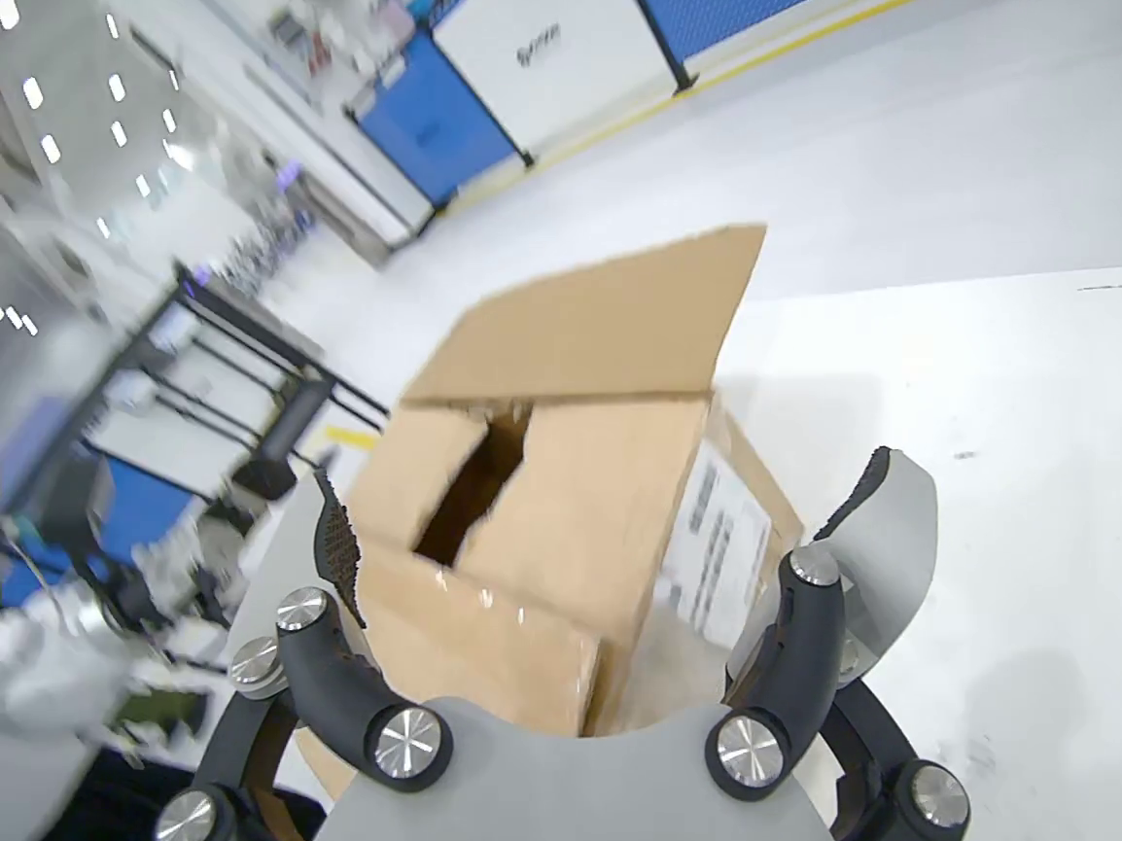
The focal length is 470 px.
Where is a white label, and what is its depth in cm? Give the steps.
Location: (715, 540)
Edge pixels: (695, 630), (741, 478)
Size in the image = sqrt((741 - 695)^2 + (630 - 478)^2) = 159 px
True size: about 7.4 cm
Depth = focal length * true size / size in the image = 470 * 7.4 / 159 = 21.9 cm
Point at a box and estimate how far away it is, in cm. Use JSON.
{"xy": [545, 514], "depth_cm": 23.9}
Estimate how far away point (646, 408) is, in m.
0.23
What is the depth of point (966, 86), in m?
1.36
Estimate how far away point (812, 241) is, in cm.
142.1
